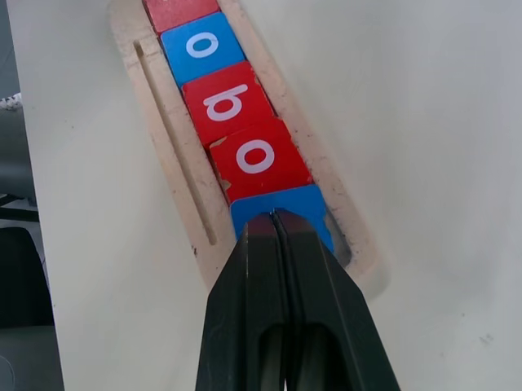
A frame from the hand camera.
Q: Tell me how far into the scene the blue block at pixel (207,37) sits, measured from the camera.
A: Somewhere near 14.4 centimeters.
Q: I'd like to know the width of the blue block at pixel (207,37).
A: roughly 3.1 centimeters
